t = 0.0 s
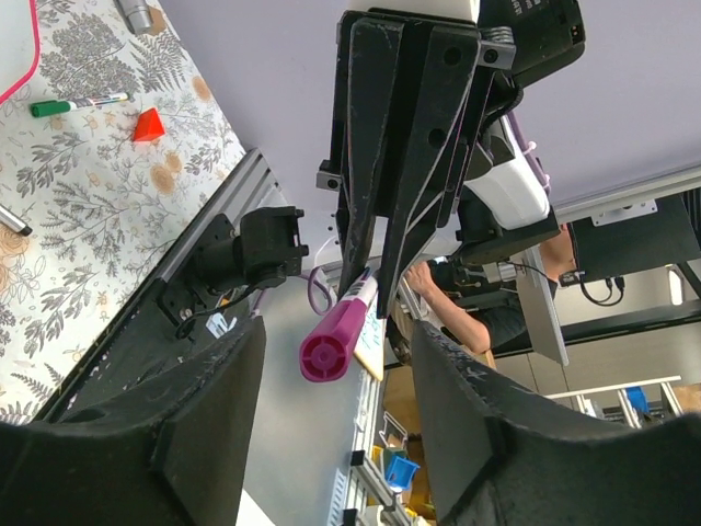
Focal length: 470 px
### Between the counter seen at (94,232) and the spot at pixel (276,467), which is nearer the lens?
the counter seen at (94,232)

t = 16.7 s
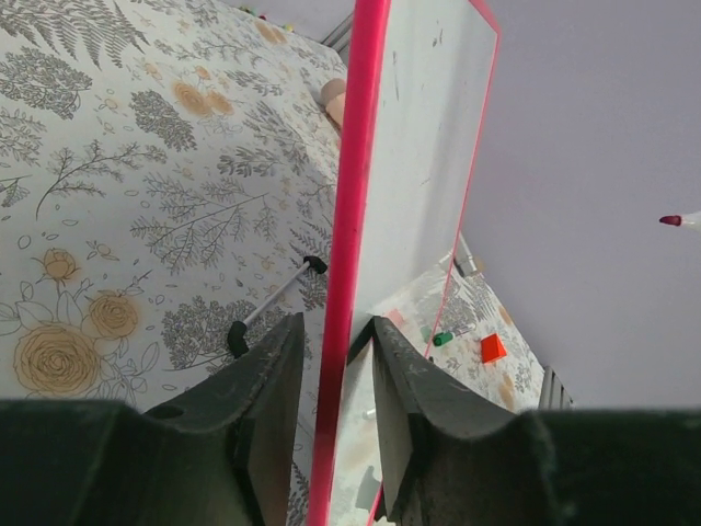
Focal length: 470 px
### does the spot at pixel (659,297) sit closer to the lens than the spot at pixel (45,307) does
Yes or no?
no

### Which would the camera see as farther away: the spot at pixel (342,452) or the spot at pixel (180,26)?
the spot at pixel (180,26)

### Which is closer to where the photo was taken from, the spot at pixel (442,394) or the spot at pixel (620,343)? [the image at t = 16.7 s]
the spot at pixel (442,394)

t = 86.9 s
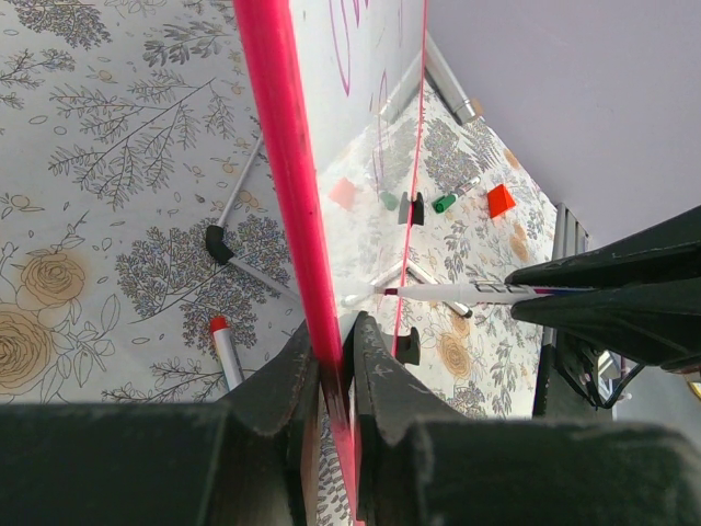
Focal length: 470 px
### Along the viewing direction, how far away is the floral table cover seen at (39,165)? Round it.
25 cm

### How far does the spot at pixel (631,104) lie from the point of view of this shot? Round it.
73 cm

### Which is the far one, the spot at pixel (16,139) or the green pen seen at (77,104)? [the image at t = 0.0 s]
the green pen seen at (77,104)

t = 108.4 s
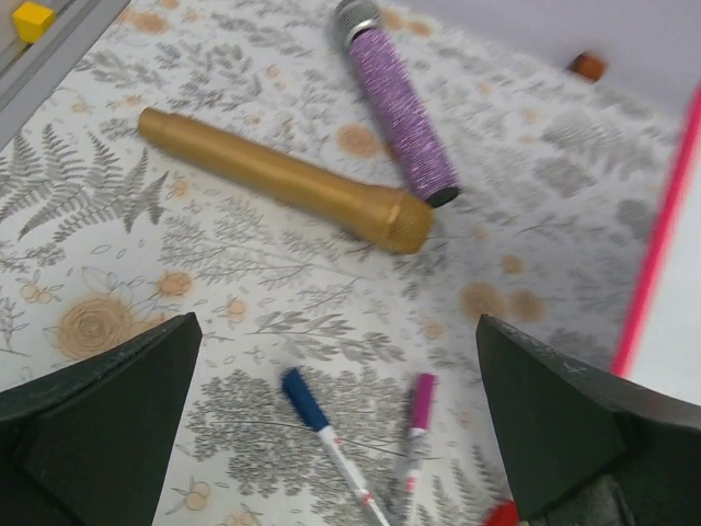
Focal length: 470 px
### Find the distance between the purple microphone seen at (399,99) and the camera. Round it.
42 cm

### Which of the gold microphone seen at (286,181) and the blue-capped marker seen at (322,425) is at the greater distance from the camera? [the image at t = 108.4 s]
the gold microphone

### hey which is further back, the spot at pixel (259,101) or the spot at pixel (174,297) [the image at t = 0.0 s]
the spot at pixel (259,101)

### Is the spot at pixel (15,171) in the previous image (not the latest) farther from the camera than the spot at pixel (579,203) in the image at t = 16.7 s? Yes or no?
no

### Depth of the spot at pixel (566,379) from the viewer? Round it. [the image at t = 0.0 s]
379 cm

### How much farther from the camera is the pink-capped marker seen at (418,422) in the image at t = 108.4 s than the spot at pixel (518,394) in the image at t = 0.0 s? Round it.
23 cm

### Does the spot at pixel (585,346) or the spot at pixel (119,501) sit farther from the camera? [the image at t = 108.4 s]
the spot at pixel (585,346)

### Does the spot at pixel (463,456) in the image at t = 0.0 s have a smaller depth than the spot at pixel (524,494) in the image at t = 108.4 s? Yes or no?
yes

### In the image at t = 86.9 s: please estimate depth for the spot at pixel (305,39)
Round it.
7 cm

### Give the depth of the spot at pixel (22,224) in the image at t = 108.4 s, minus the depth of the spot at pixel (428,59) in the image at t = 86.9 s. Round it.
-38 cm

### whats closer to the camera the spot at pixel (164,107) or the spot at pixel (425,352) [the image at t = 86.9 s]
the spot at pixel (164,107)

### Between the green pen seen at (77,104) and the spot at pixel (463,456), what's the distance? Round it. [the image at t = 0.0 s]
55 cm

